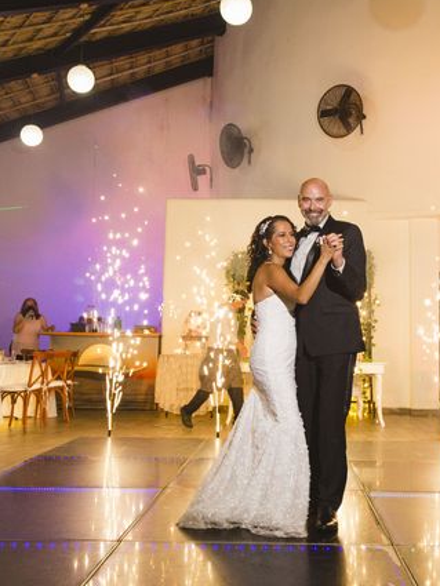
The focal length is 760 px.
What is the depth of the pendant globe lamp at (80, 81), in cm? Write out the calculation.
Edges: (80, 63), (80, 94)
Actual size ≈ 33.4 cm
Size in pixels = 94 - 63 = 31 px
Depth = focal length · actual size / size in pixels = 760 · 33.4 / 31 = 818.8 cm
